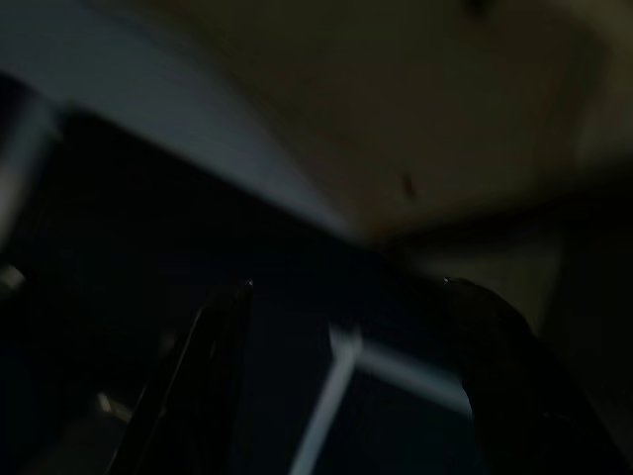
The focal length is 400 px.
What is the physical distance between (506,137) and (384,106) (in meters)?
0.271

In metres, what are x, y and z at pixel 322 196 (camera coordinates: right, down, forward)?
(0.015, -0.071, 0.784)

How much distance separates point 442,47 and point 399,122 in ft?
0.631

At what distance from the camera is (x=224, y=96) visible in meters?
0.789

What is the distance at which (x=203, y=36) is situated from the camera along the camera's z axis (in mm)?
801

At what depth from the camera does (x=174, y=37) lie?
78.9 cm

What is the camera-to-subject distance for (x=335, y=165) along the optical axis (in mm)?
801

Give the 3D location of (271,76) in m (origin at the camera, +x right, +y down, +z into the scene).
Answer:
(-0.090, -0.320, 0.811)

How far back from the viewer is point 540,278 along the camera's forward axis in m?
0.830

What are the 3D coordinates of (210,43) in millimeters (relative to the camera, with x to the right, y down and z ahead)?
(-215, -386, 802)

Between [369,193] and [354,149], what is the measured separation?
96 millimetres

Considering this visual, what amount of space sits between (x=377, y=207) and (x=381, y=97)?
0.237 metres

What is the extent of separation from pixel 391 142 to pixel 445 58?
8.77 inches

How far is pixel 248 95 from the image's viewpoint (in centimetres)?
79.8

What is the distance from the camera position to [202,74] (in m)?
0.789

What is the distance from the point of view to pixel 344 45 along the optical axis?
2.725 feet

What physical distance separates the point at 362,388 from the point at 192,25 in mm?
786

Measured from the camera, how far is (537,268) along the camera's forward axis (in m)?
0.830
